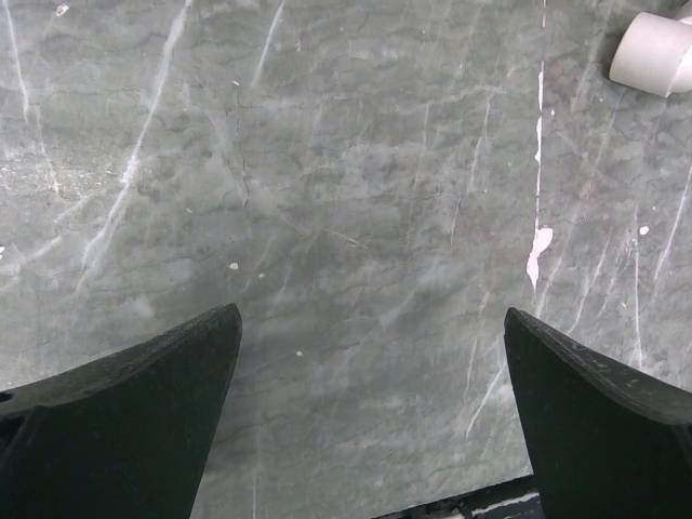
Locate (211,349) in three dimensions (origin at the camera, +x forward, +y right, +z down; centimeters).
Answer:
(12.8, -3.6, 2.4)

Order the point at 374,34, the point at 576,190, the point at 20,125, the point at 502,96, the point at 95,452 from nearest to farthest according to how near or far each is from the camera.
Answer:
1. the point at 95,452
2. the point at 20,125
3. the point at 374,34
4. the point at 502,96
5. the point at 576,190

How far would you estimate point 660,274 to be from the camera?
0.886 feet

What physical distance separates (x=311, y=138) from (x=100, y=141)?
7.4 centimetres

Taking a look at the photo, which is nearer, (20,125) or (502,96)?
(20,125)

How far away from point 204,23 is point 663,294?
0.946 feet

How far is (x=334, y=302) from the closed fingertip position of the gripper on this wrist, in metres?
0.05

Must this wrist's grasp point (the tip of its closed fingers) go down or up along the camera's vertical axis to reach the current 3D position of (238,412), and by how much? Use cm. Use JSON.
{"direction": "down", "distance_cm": 4.2}

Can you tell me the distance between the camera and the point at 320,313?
196mm

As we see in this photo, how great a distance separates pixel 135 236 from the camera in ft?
0.56

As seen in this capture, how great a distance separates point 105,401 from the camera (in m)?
0.08

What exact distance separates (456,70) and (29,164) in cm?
17.0

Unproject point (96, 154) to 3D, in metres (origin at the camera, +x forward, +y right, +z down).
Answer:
(0.165, -0.083, -0.036)

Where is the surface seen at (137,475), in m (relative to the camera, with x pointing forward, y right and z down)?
(0.092, -0.039, 0.041)

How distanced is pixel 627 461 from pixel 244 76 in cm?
17.0

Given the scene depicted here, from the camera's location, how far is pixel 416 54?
0.20 metres

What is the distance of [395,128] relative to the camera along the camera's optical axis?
0.661 ft

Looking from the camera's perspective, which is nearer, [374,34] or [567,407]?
[567,407]

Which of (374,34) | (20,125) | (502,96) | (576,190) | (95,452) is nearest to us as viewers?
(95,452)

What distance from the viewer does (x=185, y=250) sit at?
17.6cm

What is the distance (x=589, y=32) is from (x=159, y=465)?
0.27 m

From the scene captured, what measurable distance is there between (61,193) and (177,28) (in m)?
0.07

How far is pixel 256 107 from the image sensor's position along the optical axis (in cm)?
18.1

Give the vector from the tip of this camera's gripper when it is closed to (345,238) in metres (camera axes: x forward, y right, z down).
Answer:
(0.048, -0.008, -0.027)

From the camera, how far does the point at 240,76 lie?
0.585ft

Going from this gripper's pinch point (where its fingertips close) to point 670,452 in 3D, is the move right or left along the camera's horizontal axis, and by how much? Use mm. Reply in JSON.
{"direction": "right", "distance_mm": 38}

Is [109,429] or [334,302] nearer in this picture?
[109,429]
